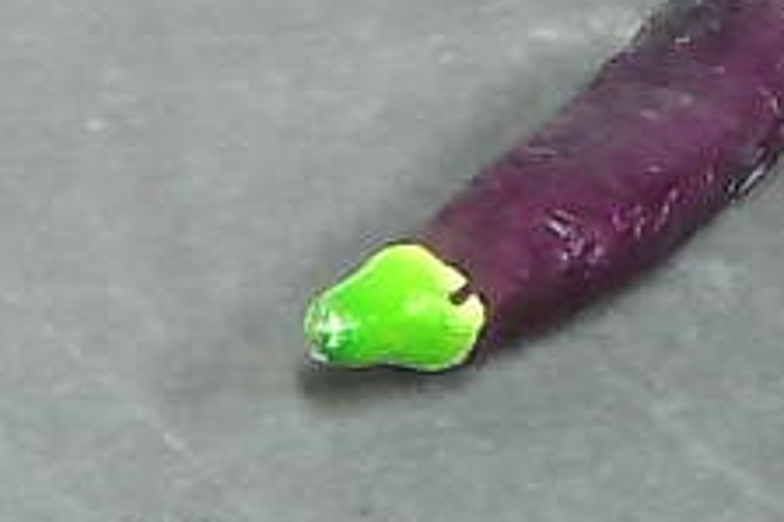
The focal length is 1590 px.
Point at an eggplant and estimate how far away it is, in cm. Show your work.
Location: (610, 169)
Edges: (528, 141), (639, 272)
Size in pixels = √((639 - 528)² + (272 - 141)²) = 172 px
True size ≈ 3.5 cm
Distance from the camera = focal length × true size / size in pixels = 1590 × 3.5 / 172 = 32.4 cm
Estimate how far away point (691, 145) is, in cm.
32.3
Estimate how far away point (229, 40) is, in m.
0.41
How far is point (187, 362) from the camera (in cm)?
30.9
